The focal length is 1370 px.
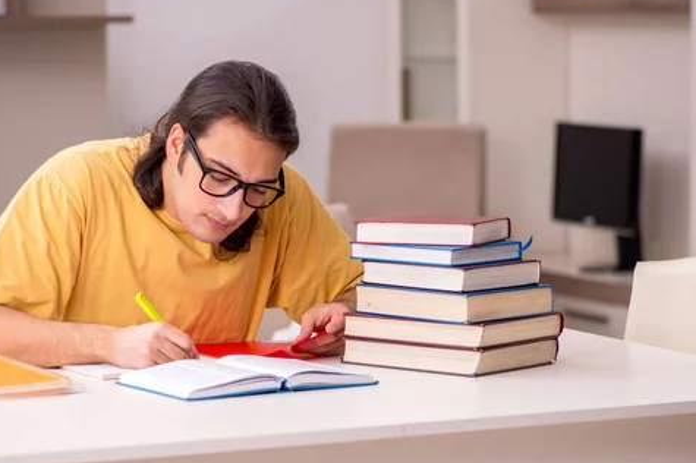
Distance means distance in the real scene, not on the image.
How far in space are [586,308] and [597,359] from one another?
3147 millimetres

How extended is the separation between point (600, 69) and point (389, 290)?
4172 millimetres

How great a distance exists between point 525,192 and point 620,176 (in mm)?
678

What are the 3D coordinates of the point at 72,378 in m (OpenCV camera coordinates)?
(-0.39, 0.21, 1.91)

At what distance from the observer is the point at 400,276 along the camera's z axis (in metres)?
2.02

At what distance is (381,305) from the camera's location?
6.70ft

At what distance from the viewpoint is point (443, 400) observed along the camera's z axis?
1.76 m

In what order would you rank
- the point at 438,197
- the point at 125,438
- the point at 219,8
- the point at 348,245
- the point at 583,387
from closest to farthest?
the point at 125,438
the point at 583,387
the point at 348,245
the point at 438,197
the point at 219,8

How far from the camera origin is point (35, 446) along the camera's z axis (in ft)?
4.82

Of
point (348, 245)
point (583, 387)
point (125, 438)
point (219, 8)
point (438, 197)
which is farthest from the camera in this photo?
point (219, 8)

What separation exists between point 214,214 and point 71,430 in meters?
0.62

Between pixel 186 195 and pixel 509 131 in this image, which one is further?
pixel 509 131

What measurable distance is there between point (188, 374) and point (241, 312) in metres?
0.59

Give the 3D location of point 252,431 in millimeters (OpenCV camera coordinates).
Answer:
(-108, 226, 1547)

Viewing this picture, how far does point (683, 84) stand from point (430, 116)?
1.18 metres

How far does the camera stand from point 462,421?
1625 mm

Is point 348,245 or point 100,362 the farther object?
point 348,245

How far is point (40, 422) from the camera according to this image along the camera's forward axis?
5.24ft

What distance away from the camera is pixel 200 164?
2087mm

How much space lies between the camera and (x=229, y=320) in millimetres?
2367

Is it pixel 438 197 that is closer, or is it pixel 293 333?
pixel 293 333

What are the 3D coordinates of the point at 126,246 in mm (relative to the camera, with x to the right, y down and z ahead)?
(-361, 25, 2224)

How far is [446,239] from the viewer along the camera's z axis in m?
1.97
